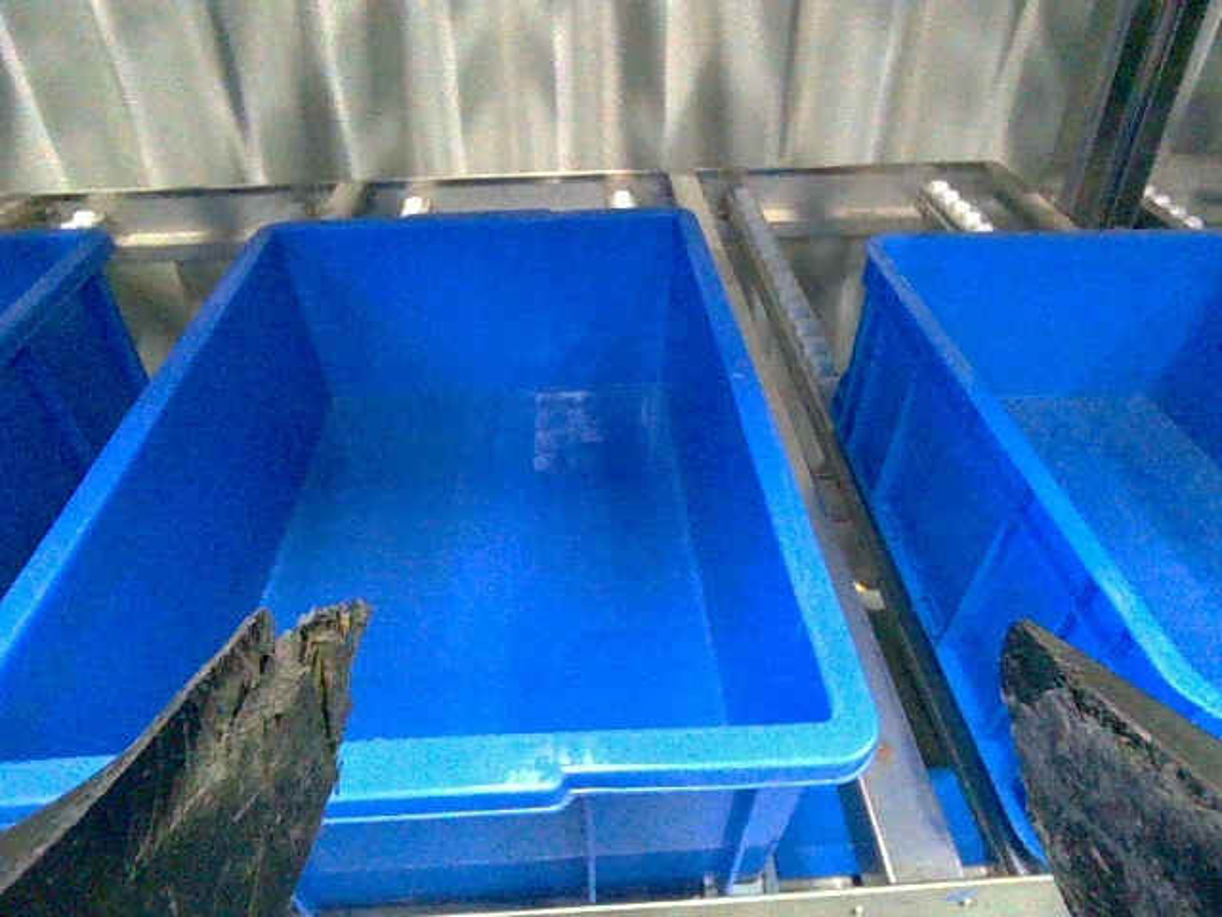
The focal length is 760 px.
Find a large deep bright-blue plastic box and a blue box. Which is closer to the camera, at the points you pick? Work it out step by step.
Large deep bright-blue plastic box: pixel (489, 428), depth ≈ 70.5 cm
Blue box: pixel (69, 367), depth ≈ 59.0 cm
Compare the depths: 59.0 < 70.5
Closer to the camera: blue box
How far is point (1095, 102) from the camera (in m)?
0.899
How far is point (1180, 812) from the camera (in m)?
0.072
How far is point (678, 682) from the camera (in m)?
0.492
